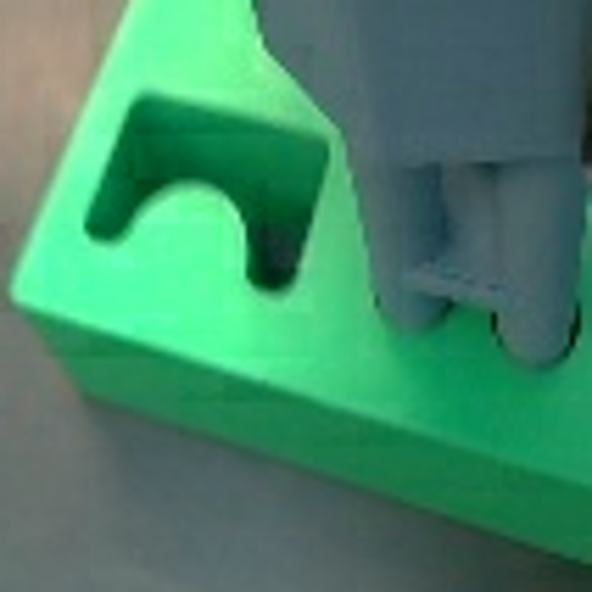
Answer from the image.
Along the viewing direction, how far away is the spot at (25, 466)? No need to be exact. 28 cm
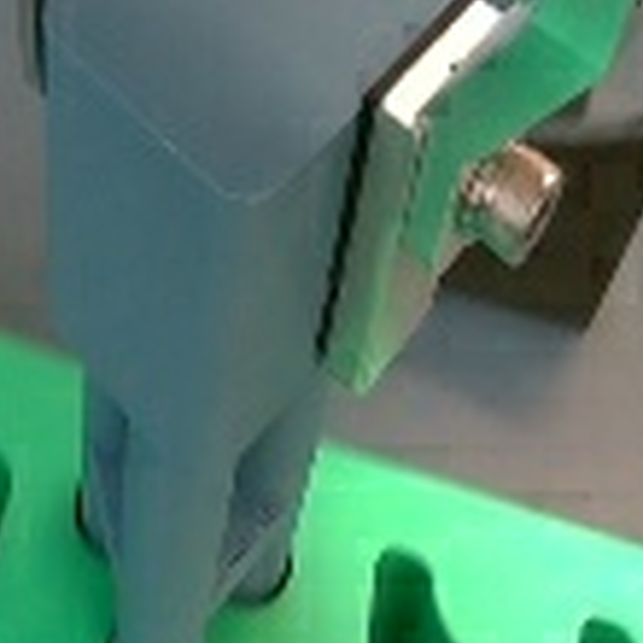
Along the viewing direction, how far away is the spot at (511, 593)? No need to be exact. 23 cm
